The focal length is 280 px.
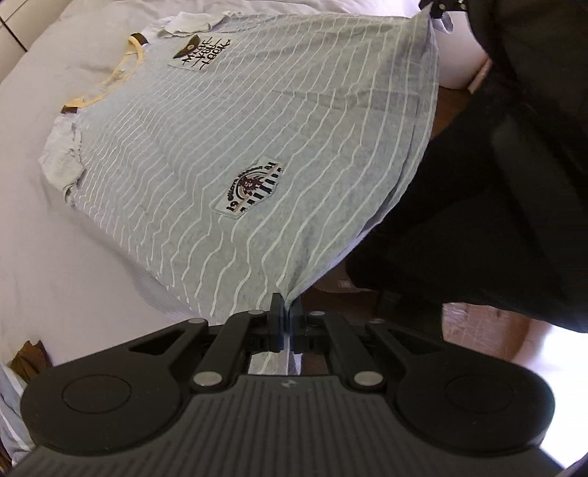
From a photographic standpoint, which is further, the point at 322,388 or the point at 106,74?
the point at 106,74

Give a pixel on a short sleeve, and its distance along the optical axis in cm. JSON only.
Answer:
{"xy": [63, 161], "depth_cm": 35.9}

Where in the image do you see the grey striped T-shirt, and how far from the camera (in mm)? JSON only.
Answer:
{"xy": [228, 147], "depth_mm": 284}

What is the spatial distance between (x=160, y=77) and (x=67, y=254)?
1.119 ft

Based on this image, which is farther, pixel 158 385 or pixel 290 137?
pixel 290 137

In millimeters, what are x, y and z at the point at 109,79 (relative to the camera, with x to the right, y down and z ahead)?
(-382, -330, 409)

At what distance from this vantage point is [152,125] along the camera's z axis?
339 millimetres

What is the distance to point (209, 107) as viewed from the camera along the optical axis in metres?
0.32

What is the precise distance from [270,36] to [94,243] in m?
0.41

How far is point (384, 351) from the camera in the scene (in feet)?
0.24

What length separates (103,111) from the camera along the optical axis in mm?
386

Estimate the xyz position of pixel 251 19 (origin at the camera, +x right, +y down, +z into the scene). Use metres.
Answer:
(-0.070, -0.397, 0.382)

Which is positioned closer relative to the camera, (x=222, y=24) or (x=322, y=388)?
(x=322, y=388)

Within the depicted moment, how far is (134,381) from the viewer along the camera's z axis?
5.2 cm

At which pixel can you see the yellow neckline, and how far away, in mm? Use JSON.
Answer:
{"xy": [107, 84], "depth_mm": 407}

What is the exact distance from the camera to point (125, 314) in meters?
0.28

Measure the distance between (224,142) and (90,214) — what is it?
226mm

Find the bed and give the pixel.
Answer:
(44,257)

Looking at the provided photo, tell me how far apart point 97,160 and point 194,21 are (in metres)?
0.36

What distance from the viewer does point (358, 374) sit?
6.0cm

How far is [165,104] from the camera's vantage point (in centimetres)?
35.1
